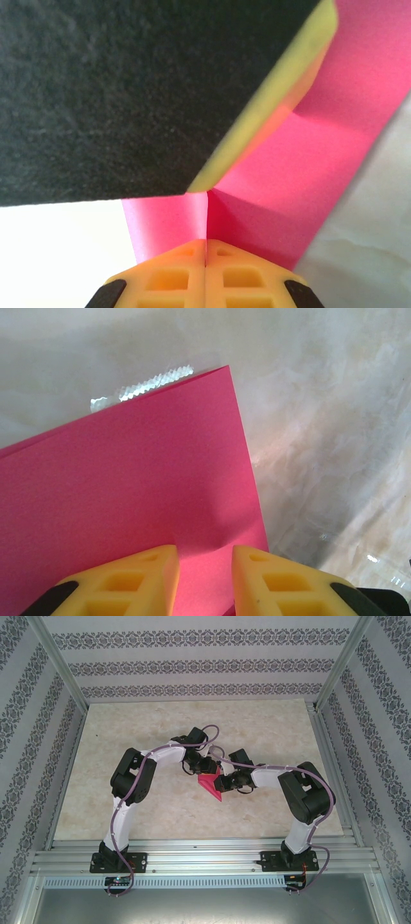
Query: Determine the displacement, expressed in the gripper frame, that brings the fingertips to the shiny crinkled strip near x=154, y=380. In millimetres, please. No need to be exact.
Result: 15 millimetres left; 62 millimetres up; 7 millimetres forward
